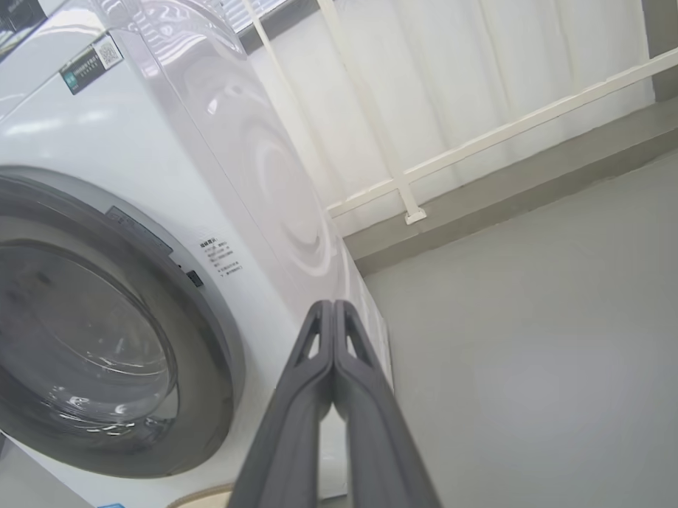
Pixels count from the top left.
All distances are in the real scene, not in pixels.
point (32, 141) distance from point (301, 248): 344 mm
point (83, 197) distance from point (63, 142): 59 mm
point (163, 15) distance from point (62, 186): 212 mm
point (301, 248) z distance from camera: 561 mm
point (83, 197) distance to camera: 362 mm
